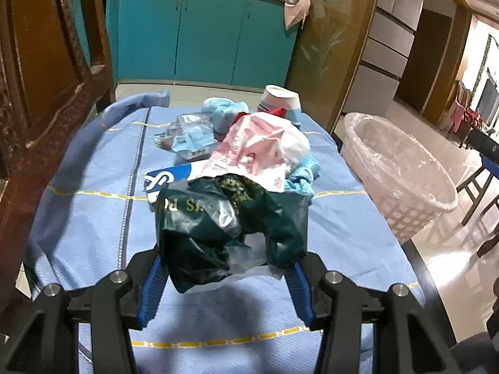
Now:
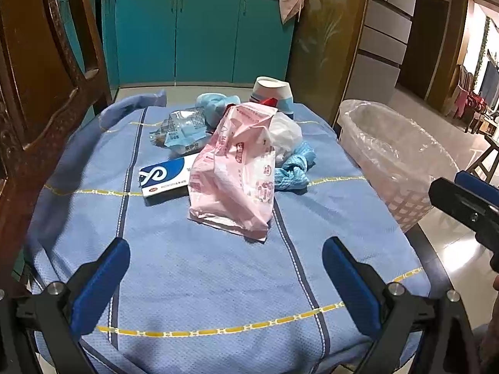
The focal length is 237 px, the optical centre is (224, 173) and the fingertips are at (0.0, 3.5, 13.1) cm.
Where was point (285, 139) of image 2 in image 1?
[294, 151]
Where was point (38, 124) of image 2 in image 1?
[41, 119]
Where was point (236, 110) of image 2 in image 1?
[249, 120]
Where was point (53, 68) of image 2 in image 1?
[57, 59]
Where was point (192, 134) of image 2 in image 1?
[199, 139]
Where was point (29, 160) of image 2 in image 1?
[31, 159]
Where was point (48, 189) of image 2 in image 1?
[49, 189]
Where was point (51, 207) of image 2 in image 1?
[51, 208]
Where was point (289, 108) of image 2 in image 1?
[296, 119]
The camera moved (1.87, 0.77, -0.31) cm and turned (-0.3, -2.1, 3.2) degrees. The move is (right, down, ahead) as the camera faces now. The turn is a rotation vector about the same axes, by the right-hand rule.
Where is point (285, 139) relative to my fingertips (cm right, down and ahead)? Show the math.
Same point in image 1: (294, 151)
Lens distortion: small
Without the rotation = (294, 151) rotated by (0.3, 2.1, -3.2) degrees = (302, 145)
Disparity in x = 302 − 285 = 17 px
Pixels from centre = 302 − 224 = 78 px
Depth = (focal length × move right − pixels from centre × move ahead) ÷ disparity = (237 × 1.87 − 78 × (-0.31)) ÷ 17 = (443.19 − (-24.18)) ÷ 17 = 467.37 ÷ 17 = 27.5 cm
Right of the camera ≈ 7.3 cm
Down from the camera ≈ -4.0 cm
Offset = (right, down, depth) − fingertips = (7.3, -4.0, 27.5) − (0.0, 3.5, 13.1) = (7.3, -7.5, 14.4) cm
If I closed now, would that point be between the fingertips? no
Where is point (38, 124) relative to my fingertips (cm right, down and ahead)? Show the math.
Same point in image 1: (41, 119)
Lens distortion: too large to triangulate
Depth ≈ 17.1 cm
Right of the camera ≈ -17.9 cm
Down from the camera ≈ -4.7 cm
Offset = (right, down, depth) − fingertips = (-17.9, -4.7, 17.1) − (0.0, 3.5, 13.1) = (-17.9, -8.2, 4.0) cm
If I closed now, would that point be between the fingertips? no
